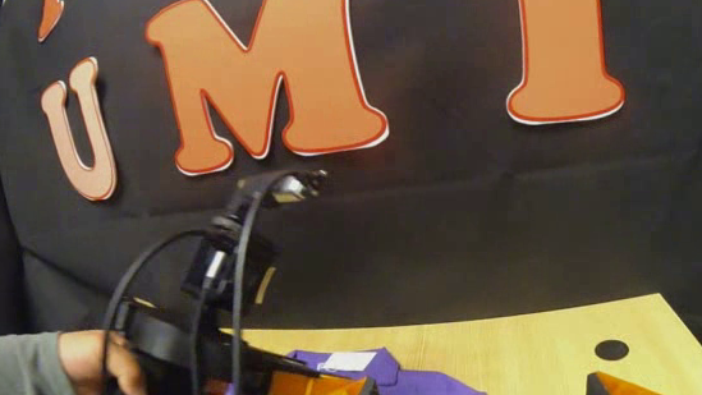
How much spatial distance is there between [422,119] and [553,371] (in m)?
0.45

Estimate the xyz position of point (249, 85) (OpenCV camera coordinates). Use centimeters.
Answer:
(-15.2, -17.8, 55.7)

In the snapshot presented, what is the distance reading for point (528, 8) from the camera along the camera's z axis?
16.61 inches

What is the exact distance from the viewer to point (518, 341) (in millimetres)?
593

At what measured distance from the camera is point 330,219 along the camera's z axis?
0.63 metres

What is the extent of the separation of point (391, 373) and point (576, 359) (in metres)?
0.28

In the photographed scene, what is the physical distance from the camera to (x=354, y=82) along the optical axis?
518 mm

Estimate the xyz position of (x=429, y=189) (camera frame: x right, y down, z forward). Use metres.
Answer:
(0.109, -0.012, 0.569)

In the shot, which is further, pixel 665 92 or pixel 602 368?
pixel 602 368

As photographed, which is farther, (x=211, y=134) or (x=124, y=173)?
(x=124, y=173)

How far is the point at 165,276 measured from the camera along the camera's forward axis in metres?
0.79

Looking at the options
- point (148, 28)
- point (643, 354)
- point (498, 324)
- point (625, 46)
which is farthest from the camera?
point (498, 324)

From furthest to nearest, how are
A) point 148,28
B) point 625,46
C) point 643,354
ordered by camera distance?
1. point 148,28
2. point 643,354
3. point 625,46

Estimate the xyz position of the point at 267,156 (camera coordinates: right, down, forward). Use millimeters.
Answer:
(-126, -68, 604)

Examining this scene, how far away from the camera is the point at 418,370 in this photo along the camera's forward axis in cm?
58.9

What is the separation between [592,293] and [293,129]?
574 millimetres

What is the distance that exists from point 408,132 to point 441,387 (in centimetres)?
41.1

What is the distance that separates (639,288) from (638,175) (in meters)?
0.25

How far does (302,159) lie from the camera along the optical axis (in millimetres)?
591

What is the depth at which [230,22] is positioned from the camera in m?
0.53

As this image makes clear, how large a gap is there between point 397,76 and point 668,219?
0.48m

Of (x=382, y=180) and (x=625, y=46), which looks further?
(x=382, y=180)

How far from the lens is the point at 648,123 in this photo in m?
0.44
